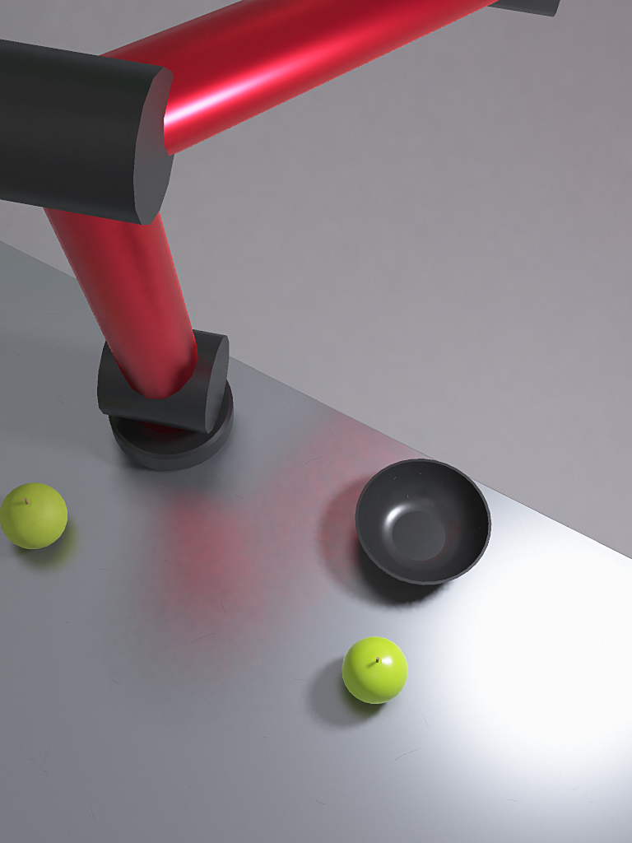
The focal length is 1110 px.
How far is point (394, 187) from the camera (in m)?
2.320
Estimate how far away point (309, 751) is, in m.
1.057
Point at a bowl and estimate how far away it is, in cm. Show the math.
Position in the image: (423, 521)
Opposite edges: (355, 521), (490, 521)
Apparent span = 490 - 355 = 135 px
Physical span ≈ 13.7 cm
Distance from the camera = focal length × physical span / apparent span = 1110 × 13.7 / 135 = 112.6 cm
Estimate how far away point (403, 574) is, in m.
1.125
